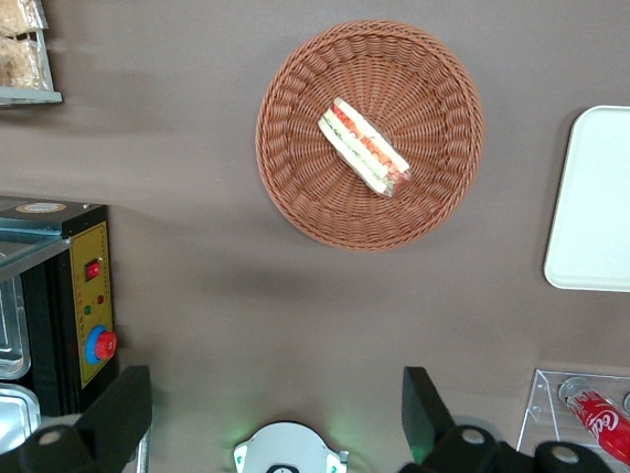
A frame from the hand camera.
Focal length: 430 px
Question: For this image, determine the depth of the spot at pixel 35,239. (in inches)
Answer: Around 20.8 inches.

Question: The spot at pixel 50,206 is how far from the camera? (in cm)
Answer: About 60.5 centimeters.

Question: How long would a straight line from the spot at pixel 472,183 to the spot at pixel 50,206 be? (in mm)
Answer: ~606 millimeters

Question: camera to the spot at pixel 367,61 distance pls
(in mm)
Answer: Somewhere near 564 millimeters.

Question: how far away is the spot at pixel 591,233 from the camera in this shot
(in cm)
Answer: It's about 62.5 centimeters away.

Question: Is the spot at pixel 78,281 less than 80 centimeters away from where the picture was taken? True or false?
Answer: true

